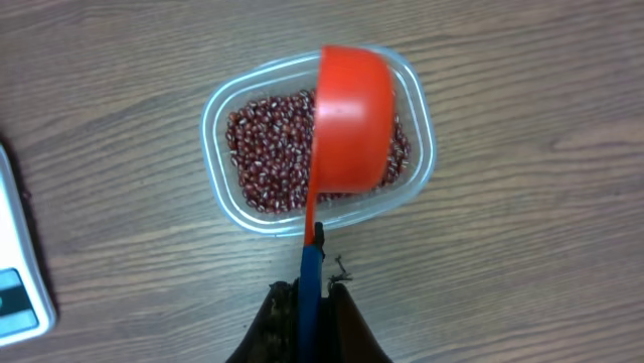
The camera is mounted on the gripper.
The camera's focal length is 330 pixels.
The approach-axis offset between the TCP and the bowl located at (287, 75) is 168 millimeters.
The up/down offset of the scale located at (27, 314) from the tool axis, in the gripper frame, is 145 millimeters down.
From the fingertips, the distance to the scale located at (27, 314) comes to 314 millimeters.
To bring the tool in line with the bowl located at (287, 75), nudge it left.
